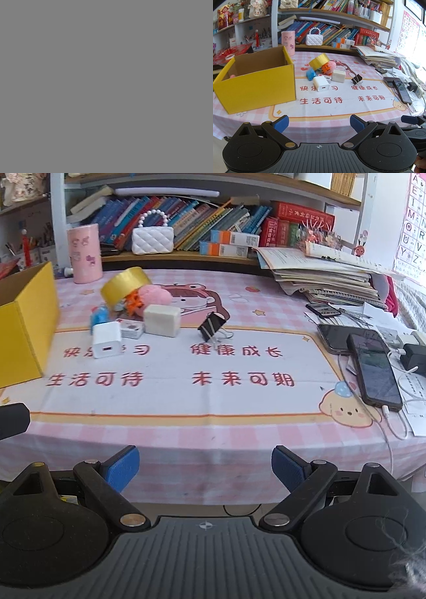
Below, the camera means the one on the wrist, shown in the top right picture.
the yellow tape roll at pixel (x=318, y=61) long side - 8.3 cm.
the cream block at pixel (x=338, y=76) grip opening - 5.5 cm.
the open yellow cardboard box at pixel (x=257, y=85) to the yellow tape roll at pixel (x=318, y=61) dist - 25.9 cm.
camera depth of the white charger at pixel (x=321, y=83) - 33.4 cm.
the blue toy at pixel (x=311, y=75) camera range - 37.8 cm.
